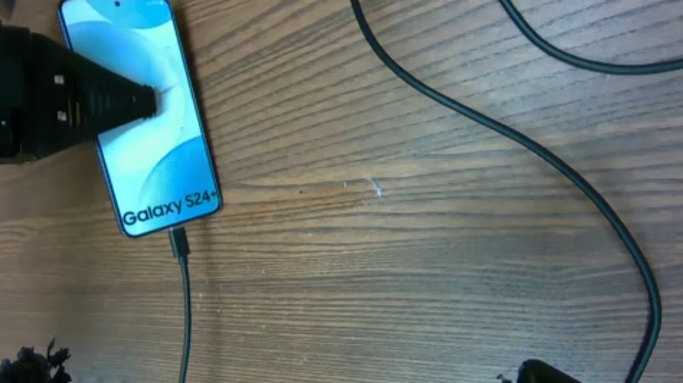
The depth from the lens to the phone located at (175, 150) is 32.1 centimetres.
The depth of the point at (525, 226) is 27.2 centimetres.
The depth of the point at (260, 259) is 33.9 centimetres.
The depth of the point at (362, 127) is 30.1 centimetres.
